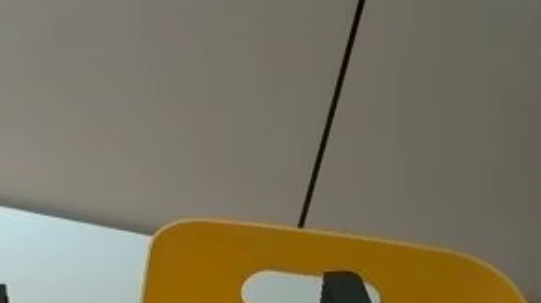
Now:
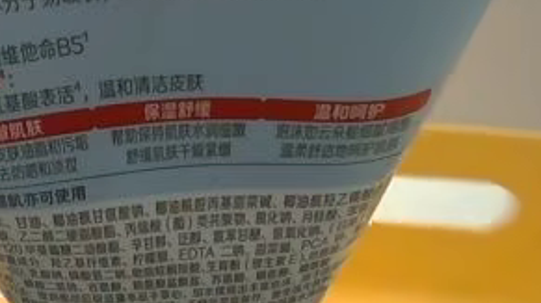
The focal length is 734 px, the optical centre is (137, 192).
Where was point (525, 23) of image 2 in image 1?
[383, 163]
